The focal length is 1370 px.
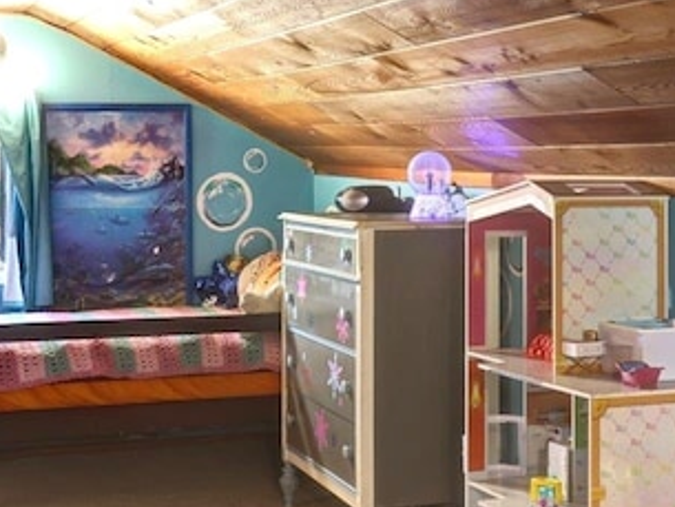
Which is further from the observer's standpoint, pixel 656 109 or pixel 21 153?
pixel 21 153

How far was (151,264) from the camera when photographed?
20.7ft

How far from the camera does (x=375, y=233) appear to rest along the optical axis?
4.36 m

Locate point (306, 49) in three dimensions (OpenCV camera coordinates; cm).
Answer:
(-9, -62, 417)

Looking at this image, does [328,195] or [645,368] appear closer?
[645,368]

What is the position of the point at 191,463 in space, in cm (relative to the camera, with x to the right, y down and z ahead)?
(-61, 88, 587)

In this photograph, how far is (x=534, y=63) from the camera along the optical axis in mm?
3171

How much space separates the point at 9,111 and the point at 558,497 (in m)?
3.43

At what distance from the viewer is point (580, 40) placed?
2871 mm

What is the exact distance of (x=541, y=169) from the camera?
4.08 metres

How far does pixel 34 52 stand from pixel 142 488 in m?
2.01

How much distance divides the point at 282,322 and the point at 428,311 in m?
0.92

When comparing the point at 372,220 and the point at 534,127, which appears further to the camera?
the point at 372,220

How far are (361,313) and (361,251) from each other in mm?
196

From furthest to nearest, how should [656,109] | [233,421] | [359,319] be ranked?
[233,421]
[359,319]
[656,109]

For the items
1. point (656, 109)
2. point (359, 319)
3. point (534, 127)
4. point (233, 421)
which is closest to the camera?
point (656, 109)

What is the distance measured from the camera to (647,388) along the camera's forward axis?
3227 mm

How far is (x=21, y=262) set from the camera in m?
6.10

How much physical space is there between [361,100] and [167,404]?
4.74ft

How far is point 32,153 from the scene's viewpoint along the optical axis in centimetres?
608

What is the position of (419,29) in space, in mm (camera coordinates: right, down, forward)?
(203, -554, 3377)

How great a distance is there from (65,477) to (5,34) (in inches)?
76.4

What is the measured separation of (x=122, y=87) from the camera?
626 centimetres
